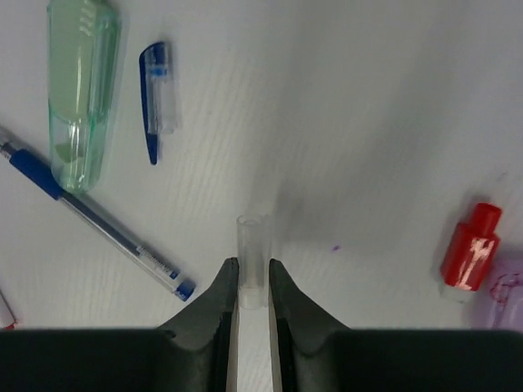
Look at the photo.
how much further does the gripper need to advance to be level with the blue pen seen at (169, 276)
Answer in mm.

Looks like 16mm.

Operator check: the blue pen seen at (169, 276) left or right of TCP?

My answer: left.

